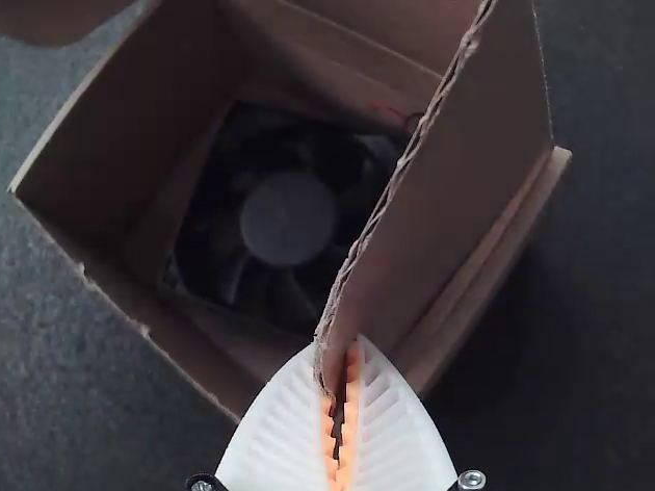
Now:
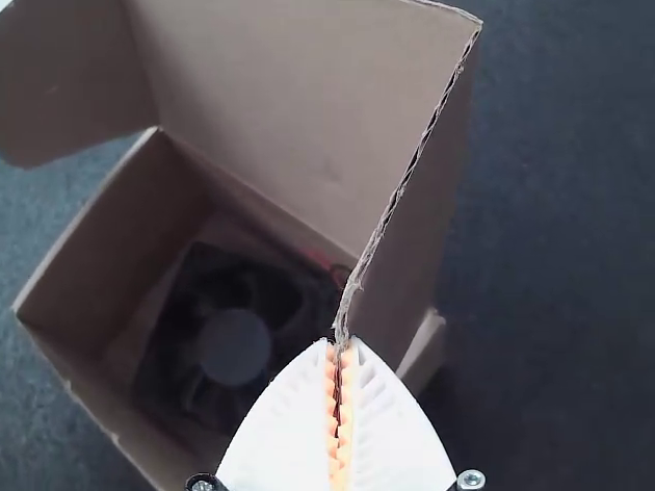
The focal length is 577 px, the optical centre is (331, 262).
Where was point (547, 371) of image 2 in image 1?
[638, 238]
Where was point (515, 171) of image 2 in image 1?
[574, 35]
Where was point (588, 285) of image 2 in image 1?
out of view
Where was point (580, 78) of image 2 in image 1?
out of view
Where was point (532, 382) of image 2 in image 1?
[626, 249]
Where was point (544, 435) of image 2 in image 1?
[644, 309]
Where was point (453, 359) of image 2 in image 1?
[541, 223]
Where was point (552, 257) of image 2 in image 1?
[625, 120]
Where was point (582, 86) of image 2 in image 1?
out of view
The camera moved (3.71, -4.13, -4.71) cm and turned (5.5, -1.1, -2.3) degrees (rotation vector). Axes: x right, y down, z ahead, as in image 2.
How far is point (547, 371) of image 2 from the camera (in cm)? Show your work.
Match in image 1: (638, 238)
Lens distortion: too large to triangulate
Depth by eye ≈ 28.3 cm
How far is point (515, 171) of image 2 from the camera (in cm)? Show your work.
Match in image 1: (574, 35)
Lens distortion: too large to triangulate
Depth by eye ≈ 33.0 cm
